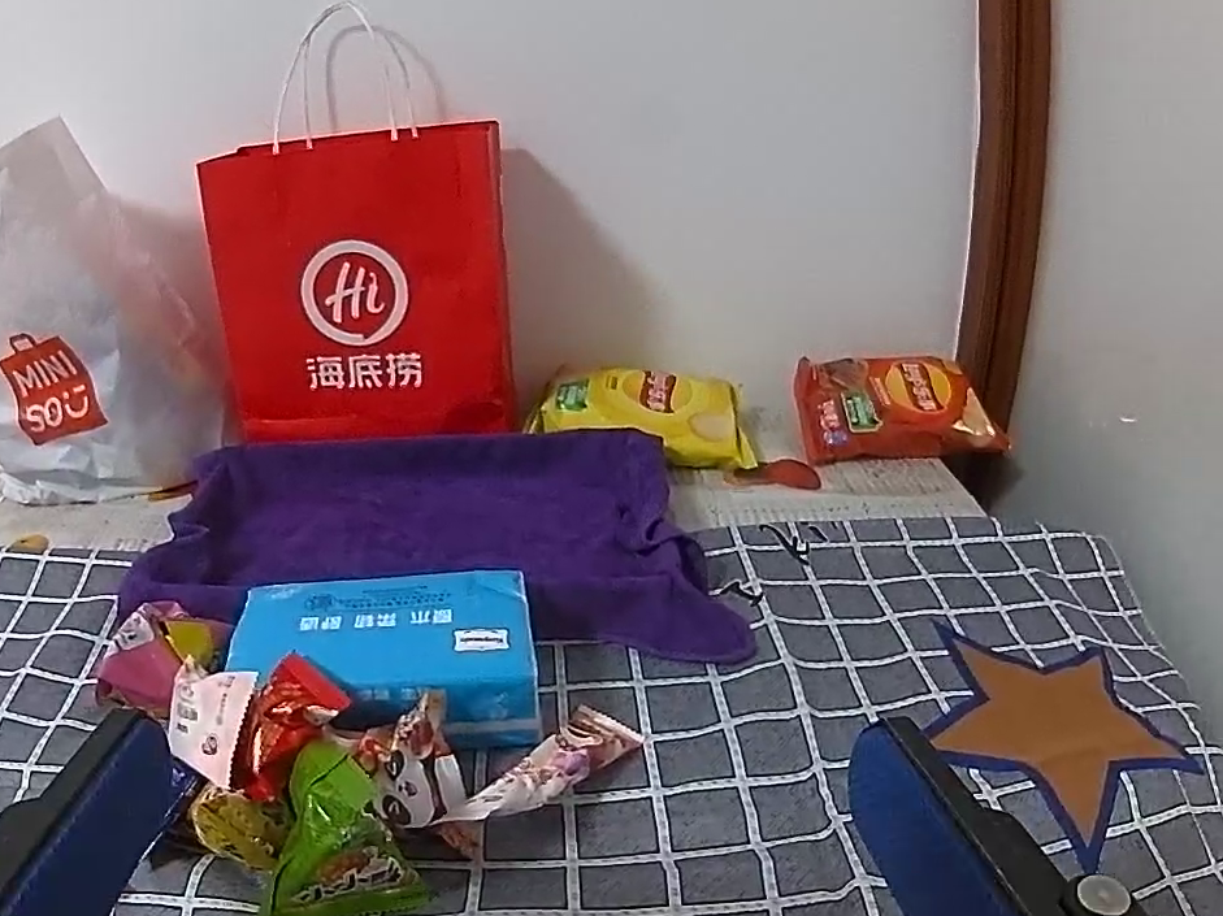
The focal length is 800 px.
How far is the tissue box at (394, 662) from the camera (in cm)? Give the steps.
True size ≈ 15.0 cm
Endpoints: (230, 670), (534, 656)
Apparent size = sqrt((534 - 230)^2 + (670 - 656)^2) = 304 px
Distance from the camera = focal length * true size / apparent size = 800 * 15.0 / 304 = 39.5 cm
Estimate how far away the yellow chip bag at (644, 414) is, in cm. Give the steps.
True size ≈ 16.6 cm
Endpoints: (543, 401), (741, 428)
Apparent size = sqrt((741 - 543)^2 + (428 - 401)^2) = 200 px
Distance from the camera = focal length * true size / apparent size = 800 * 16.6 / 200 = 66.4 cm
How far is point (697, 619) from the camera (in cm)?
44.3
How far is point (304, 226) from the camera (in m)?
0.567
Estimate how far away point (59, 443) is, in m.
0.608
